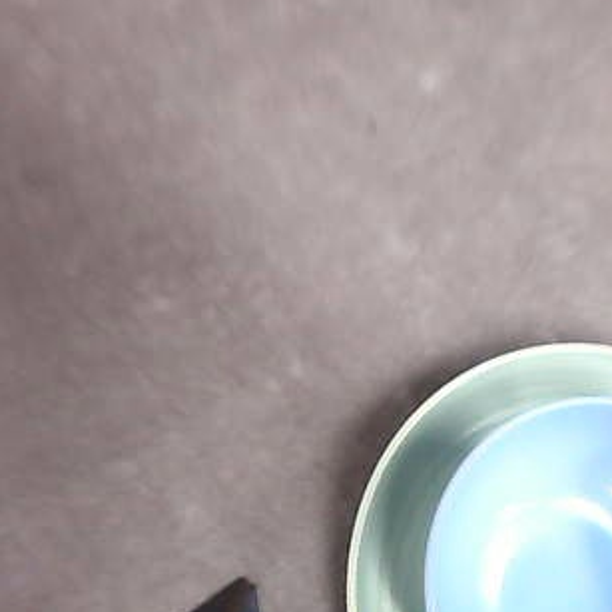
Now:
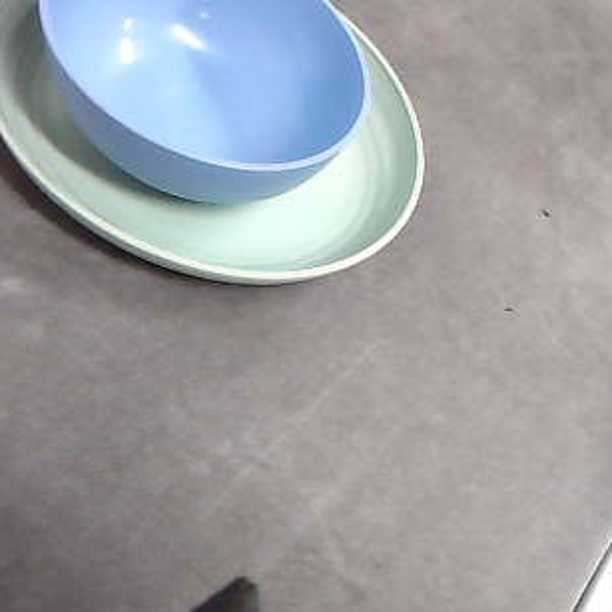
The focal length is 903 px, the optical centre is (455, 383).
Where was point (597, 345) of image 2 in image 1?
out of view
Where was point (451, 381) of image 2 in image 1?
out of view
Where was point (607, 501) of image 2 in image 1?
out of view
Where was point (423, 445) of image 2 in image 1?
out of view
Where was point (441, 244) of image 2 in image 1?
out of view
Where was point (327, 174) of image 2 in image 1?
out of view
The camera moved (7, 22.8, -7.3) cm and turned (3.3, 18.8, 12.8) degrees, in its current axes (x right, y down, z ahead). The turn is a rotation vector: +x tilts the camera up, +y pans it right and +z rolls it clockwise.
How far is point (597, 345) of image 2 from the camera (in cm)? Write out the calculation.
Same point in image 1: out of view, so can't triangulate
Estimated depth ≈ 49.0 cm
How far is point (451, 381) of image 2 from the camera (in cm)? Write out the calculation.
Same point in image 1: out of view, so can't triangulate
Estimated depth ≈ 43.2 cm
